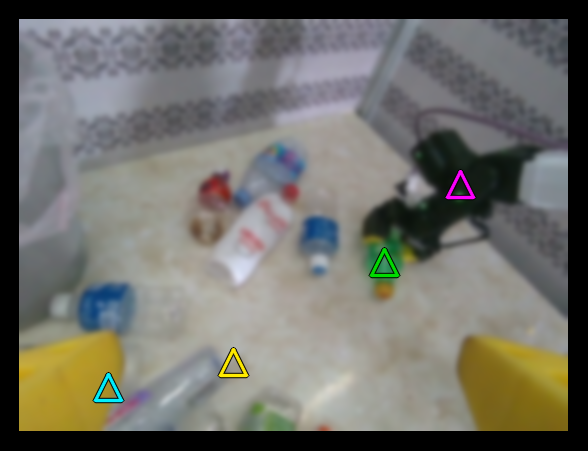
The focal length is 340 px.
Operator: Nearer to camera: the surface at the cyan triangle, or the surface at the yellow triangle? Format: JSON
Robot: {"value": "surface at the cyan triangle"}
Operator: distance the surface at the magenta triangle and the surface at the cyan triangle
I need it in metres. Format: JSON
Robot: {"value_m": 0.456}
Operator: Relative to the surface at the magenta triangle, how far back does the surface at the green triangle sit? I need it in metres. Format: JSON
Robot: {"value_m": 0.117}
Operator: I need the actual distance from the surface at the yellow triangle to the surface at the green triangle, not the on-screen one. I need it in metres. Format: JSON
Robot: {"value_m": 0.283}
